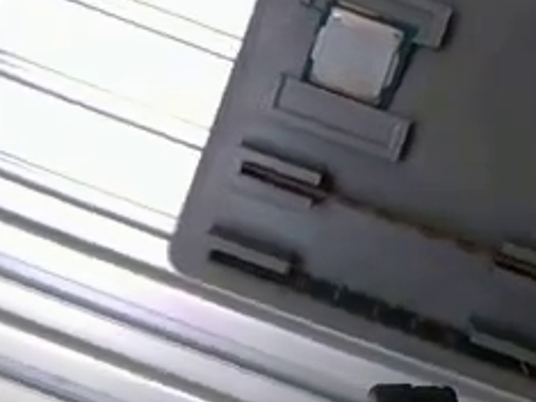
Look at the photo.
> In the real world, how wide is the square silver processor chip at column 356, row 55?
35 millimeters
